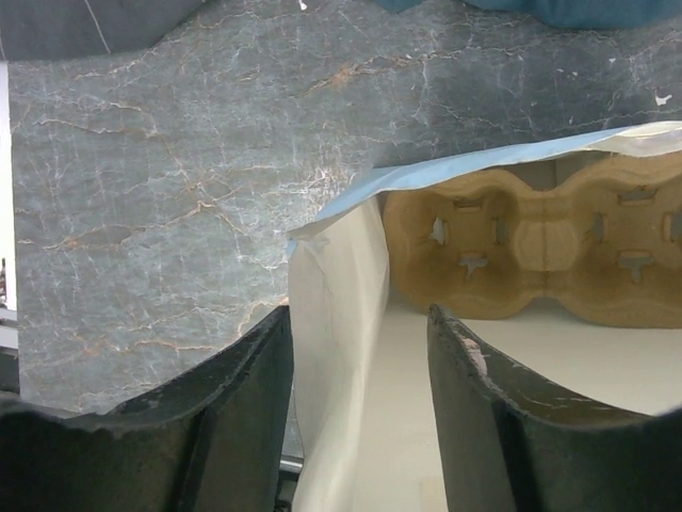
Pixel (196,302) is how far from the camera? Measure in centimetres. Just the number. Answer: 40.3
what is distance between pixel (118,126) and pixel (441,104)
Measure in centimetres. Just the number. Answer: 25.5
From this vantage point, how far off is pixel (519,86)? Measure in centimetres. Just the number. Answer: 32.7
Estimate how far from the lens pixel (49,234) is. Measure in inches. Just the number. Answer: 16.0
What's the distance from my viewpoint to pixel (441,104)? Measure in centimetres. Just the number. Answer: 33.8
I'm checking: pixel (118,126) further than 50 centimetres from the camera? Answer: No.
